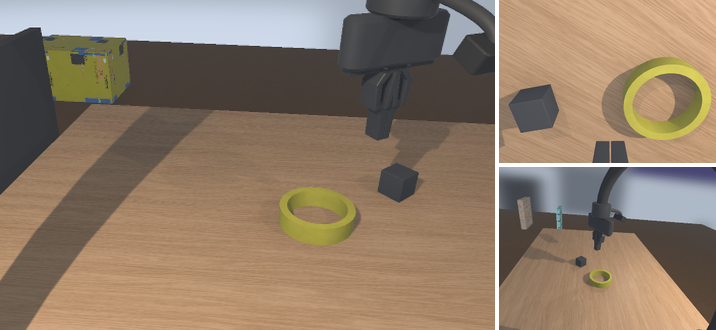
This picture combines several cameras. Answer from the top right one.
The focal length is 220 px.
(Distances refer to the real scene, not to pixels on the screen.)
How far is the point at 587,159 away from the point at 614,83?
123mm

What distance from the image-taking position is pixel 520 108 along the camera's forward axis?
227mm

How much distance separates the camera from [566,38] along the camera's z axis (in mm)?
233

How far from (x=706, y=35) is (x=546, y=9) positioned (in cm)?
16.9

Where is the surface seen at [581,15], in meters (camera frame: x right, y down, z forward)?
(-0.026, -0.067, 0.223)

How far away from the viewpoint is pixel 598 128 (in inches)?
11.08

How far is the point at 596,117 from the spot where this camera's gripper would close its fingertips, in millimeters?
128

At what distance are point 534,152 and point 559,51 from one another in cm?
15.1

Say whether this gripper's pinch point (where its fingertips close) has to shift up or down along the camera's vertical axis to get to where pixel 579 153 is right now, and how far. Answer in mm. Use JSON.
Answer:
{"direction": "down", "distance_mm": 50}

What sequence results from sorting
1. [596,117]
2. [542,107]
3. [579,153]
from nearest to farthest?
[542,107] → [596,117] → [579,153]

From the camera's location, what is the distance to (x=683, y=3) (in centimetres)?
21.7

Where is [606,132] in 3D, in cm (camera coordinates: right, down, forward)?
(-0.2, 6.7, 28.4)

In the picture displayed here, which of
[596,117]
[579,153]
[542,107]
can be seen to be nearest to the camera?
[542,107]

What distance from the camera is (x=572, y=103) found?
266 mm

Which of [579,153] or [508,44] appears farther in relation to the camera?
[579,153]

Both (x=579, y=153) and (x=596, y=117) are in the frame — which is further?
(x=579, y=153)

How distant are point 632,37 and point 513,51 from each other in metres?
0.130

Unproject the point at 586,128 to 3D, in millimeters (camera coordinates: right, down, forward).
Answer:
(-27, 60, 281)

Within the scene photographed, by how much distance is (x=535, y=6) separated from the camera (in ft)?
0.721

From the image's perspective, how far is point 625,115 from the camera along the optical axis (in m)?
0.244

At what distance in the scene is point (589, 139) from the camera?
28.9cm

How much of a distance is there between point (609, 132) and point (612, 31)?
131 millimetres

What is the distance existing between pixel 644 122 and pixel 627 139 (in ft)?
0.134

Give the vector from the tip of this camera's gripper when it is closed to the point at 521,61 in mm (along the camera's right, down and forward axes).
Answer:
(-98, -71, 97)

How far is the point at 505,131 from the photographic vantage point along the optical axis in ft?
0.932
